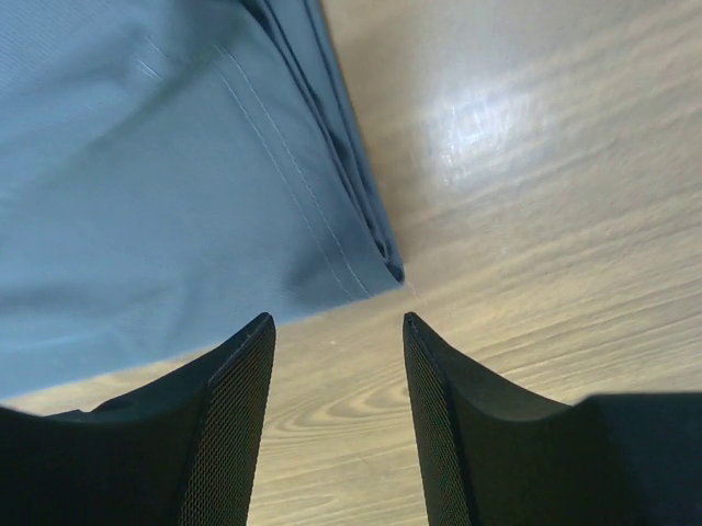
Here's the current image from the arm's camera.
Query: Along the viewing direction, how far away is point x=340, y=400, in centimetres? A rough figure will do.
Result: 22 centimetres.
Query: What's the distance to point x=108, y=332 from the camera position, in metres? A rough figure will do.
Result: Depth: 0.20 metres.
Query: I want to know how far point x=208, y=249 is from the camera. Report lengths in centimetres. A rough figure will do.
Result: The depth is 17 centimetres.
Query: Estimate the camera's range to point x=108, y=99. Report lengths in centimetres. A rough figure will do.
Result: Maybe 14 centimetres.
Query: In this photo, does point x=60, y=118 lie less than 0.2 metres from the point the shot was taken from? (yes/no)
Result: Yes
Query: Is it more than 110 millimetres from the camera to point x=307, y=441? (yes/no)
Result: Yes
